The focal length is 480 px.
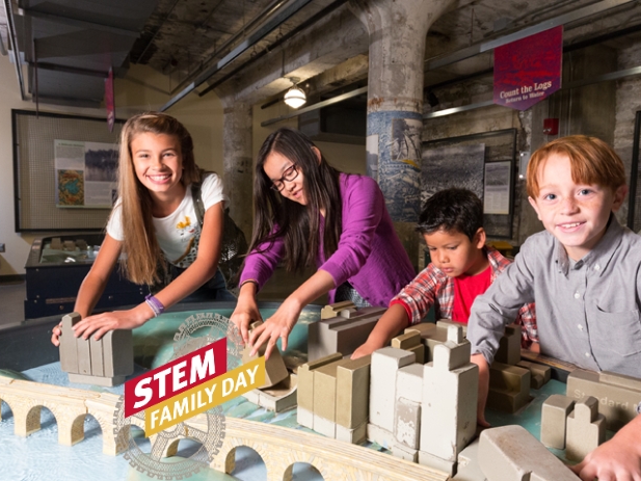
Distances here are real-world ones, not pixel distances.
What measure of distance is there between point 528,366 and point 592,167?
1.62 feet

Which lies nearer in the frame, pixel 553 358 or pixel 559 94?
pixel 553 358

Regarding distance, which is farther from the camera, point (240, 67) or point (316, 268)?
point (240, 67)

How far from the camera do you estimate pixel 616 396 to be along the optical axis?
2.79 feet

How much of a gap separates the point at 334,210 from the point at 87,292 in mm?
846

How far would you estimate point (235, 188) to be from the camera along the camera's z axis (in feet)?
27.9

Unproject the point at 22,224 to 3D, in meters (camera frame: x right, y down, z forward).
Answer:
(-4.46, -0.23, 7.47)

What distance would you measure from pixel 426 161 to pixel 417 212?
449 centimetres

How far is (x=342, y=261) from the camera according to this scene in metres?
1.49

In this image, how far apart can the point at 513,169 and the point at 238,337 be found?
6400mm

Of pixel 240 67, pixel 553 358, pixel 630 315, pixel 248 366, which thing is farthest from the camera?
pixel 240 67

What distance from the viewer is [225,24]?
6.46 m

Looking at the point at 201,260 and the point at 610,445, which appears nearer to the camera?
the point at 610,445

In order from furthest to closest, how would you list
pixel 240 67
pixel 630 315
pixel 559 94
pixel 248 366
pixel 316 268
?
pixel 240 67 → pixel 559 94 → pixel 316 268 → pixel 630 315 → pixel 248 366

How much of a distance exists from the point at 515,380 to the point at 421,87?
3.53 m

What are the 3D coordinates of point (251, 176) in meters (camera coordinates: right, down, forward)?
(-1.20, -1.15, 8.58)

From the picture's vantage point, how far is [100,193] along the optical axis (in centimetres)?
790

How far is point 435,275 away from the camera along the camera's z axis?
5.59ft

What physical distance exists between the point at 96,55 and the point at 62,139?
308 centimetres

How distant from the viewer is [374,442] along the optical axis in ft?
2.81

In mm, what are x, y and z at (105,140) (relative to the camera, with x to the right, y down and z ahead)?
(-3432, -1602, 7900)

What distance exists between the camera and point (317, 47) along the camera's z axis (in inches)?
227

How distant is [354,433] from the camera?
839 millimetres
